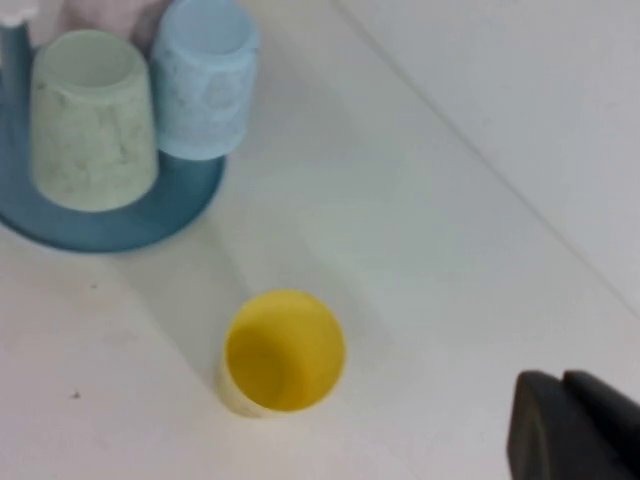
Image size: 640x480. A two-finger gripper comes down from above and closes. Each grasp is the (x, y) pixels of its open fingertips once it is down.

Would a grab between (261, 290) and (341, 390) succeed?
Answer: Yes

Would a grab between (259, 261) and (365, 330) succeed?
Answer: No

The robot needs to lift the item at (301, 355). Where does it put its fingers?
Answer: [[228, 306], [322, 414]]

